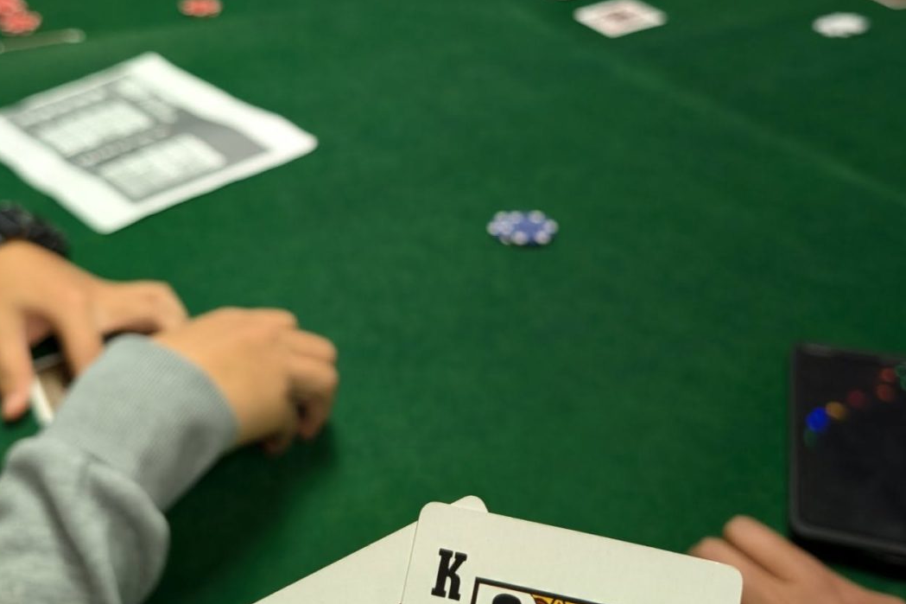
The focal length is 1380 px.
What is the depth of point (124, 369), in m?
0.706
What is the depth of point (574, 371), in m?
0.787
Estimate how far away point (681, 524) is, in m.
0.706
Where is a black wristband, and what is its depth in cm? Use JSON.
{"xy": [14, 230], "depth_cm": 81.4}
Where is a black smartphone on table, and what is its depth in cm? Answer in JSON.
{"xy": [867, 462], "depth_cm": 72.3}
